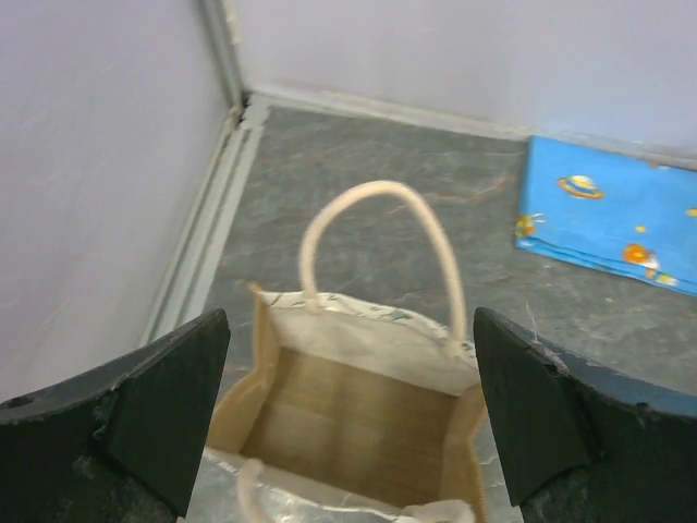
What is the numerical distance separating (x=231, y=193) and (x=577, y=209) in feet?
1.465

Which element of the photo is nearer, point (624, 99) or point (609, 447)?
point (609, 447)

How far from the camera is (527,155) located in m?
0.582

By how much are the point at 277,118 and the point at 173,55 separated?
18.1 cm

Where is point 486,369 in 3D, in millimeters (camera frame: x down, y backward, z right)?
(34, -133, 41)

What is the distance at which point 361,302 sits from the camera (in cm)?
33.1

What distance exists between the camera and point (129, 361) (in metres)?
0.098

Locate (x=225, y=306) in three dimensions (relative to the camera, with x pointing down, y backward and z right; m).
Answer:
(0.052, -0.484, -0.147)

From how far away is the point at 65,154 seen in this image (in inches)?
12.69

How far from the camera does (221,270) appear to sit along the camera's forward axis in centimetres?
50.3

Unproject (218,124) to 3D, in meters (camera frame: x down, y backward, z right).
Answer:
(-0.187, -0.582, -0.188)

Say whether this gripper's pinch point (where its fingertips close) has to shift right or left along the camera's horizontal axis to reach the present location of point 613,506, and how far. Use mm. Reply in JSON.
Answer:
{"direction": "right", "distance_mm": 46}

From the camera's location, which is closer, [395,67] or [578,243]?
[578,243]

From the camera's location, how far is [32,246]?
0.307m

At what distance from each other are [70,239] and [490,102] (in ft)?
1.687

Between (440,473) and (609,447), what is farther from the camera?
(440,473)

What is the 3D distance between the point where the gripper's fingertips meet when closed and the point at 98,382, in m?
0.081

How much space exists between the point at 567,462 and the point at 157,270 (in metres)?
0.488

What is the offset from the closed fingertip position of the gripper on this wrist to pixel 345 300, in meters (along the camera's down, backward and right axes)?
(0.012, -0.184, -0.005)

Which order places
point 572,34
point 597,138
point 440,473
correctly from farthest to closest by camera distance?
point 597,138 > point 572,34 > point 440,473

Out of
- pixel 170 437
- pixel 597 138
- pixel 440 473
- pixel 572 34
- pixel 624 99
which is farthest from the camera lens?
pixel 597 138

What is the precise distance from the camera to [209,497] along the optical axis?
1.315 feet

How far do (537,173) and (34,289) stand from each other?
560mm

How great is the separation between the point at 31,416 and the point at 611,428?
0.295 feet

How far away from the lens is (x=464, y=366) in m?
0.338

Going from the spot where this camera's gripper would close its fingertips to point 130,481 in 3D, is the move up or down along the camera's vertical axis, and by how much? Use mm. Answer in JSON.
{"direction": "down", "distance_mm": 25}

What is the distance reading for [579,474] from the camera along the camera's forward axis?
7.8 cm
